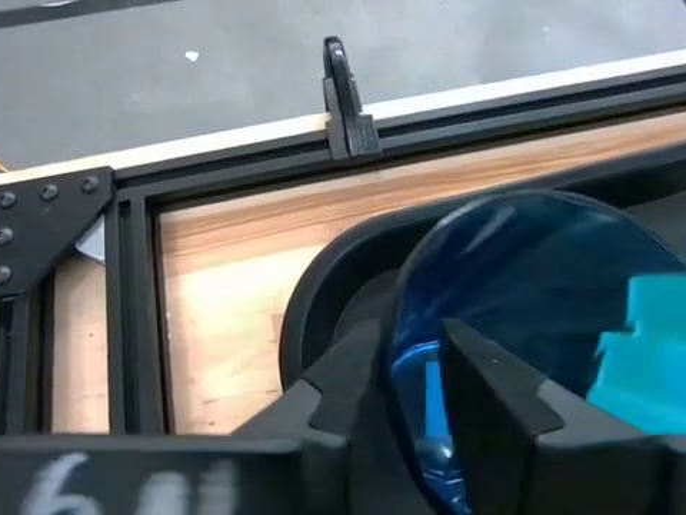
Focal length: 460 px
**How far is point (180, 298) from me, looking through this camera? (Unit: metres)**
0.23m.

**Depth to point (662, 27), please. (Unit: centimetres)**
The camera is 141cm from point (662, 27).

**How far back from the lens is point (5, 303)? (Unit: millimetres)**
Its depth is about 222mm.

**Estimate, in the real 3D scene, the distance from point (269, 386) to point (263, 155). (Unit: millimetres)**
Approximately 118mm.

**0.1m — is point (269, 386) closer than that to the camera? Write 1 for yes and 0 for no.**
0

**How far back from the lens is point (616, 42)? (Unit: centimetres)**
Around 139cm.

